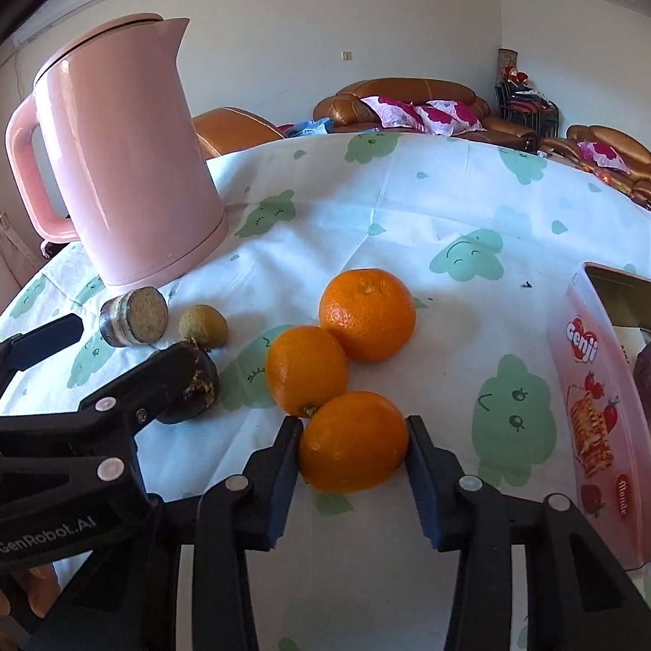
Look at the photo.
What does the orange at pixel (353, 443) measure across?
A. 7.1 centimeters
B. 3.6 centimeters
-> B
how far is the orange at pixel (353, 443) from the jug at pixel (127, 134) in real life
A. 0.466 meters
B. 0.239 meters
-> B
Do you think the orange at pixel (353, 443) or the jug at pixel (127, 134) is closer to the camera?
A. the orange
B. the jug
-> A
